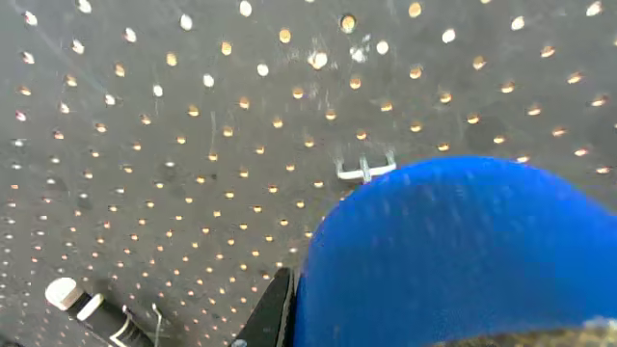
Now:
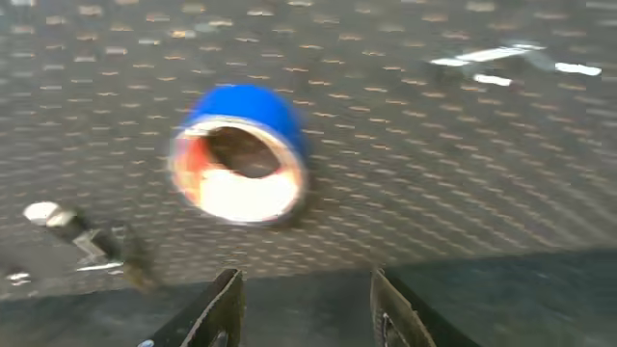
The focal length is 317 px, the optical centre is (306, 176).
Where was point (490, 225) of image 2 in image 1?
out of view
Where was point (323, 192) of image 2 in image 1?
hidden
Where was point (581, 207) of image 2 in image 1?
out of view
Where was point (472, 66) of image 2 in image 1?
out of view
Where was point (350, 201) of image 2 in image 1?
hidden
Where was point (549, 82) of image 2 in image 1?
out of view
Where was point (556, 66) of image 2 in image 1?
out of view
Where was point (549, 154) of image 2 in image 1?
out of view
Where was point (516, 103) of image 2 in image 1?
out of view
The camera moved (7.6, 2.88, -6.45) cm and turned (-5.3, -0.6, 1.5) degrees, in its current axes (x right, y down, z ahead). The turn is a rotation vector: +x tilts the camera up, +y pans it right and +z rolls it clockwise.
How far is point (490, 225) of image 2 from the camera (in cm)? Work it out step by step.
Same point in image 1: out of view, so can't triangulate
Depth by eye ≈ 30.4 cm
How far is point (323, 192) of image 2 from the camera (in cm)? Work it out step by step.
Same point in image 1: hidden, so can't triangulate
Depth by eye ≈ 28.8 cm
